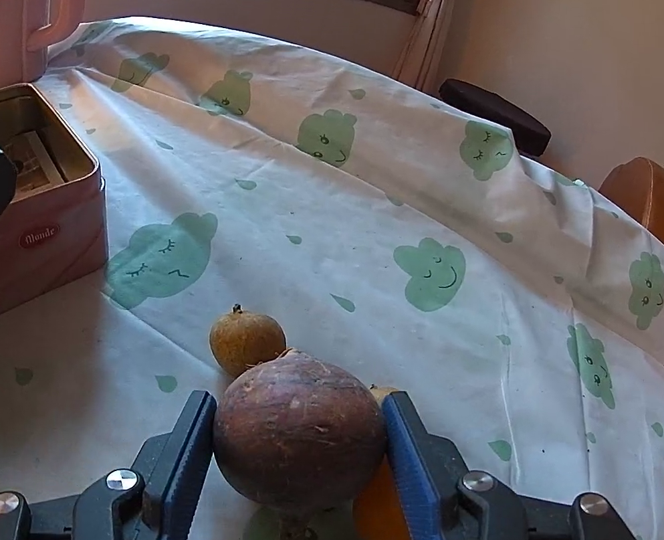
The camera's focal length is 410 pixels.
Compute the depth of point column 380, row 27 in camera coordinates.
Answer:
roughly 1.78 m
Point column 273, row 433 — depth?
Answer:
roughly 0.09 m
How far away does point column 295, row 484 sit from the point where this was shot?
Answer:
roughly 0.09 m
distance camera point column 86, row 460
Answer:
roughly 0.10 m
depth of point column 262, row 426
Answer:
roughly 0.09 m
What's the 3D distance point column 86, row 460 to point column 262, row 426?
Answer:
roughly 0.07 m
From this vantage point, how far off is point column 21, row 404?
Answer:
roughly 0.11 m
